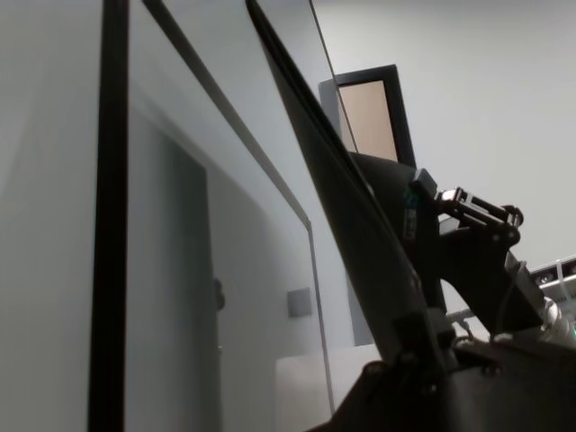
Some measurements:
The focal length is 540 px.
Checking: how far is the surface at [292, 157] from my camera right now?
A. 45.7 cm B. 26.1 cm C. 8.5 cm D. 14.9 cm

A

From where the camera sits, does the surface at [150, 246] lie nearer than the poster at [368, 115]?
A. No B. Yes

B

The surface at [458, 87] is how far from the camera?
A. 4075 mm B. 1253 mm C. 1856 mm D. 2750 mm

C

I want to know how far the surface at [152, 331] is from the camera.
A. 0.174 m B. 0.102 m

A

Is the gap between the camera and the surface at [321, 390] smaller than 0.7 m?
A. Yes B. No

A

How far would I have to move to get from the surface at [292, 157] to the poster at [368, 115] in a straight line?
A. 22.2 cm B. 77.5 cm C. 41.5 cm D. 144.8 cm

D

